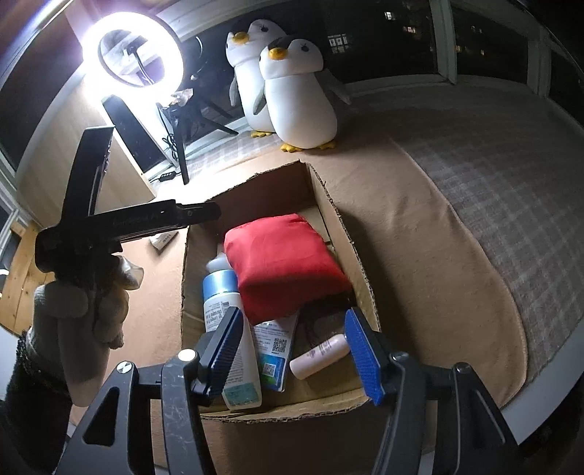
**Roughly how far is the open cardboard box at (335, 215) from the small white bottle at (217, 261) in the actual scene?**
153 millimetres.

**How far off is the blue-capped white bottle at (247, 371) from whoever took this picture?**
176 millimetres.

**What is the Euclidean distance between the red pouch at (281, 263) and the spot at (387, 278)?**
113 millimetres.

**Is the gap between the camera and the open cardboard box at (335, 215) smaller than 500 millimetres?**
Yes.

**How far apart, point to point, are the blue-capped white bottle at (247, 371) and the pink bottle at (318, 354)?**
65 millimetres.

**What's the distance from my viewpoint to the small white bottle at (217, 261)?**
269 millimetres.

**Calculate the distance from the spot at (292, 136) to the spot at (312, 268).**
260 millimetres.

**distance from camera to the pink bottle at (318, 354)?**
175 millimetres.

